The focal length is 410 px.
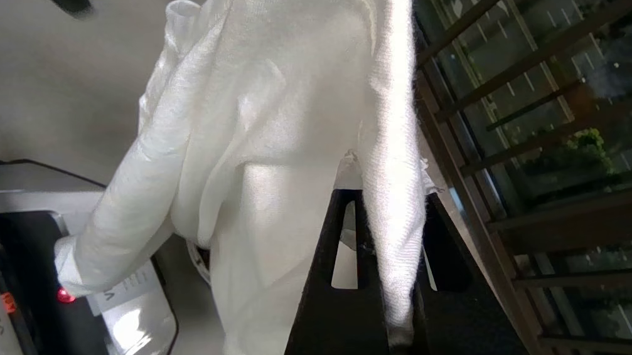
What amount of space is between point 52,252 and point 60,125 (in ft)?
1.173

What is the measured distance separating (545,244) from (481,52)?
39.0cm

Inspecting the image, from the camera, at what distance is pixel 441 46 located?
82.9 cm

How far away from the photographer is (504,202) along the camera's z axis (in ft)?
2.613

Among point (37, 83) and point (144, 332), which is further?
point (37, 83)

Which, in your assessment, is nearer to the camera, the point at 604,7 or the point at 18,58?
the point at 604,7

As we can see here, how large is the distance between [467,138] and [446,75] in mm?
142

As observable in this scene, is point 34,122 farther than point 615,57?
Yes

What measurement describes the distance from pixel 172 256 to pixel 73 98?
37.9cm

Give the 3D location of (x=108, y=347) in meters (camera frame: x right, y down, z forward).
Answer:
(-0.277, 0.229, 0.563)

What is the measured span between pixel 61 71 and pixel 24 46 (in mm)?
71

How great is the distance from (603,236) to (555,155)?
0.518 feet

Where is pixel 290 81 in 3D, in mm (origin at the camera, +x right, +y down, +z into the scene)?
(-9, -33, 140)

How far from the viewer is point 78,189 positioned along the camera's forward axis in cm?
61.2

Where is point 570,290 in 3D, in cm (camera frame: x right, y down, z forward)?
(47.2, 21.0, 71.2)

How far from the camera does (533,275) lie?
773 millimetres

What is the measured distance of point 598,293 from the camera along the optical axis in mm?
673

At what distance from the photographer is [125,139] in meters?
0.899

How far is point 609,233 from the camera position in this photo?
63.7cm

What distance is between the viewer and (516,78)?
709 millimetres

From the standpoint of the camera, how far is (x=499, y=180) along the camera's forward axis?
2.600 ft
